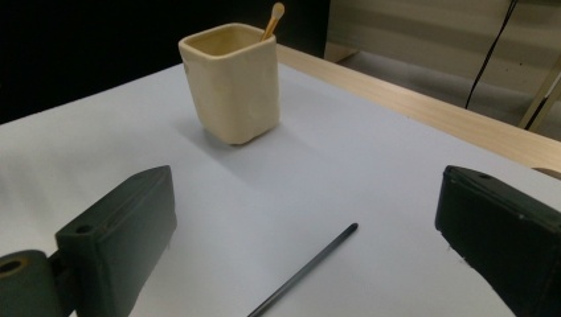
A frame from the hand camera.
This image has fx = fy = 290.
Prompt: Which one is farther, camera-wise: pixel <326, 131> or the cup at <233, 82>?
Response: pixel <326, 131>

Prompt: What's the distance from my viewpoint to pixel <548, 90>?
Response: ~107.4 centimetres

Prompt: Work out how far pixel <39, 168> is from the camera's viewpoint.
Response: ~32.9 centimetres

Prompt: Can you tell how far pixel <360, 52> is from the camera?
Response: ~158.3 centimetres

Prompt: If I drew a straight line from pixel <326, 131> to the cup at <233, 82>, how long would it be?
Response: ~12.8 centimetres

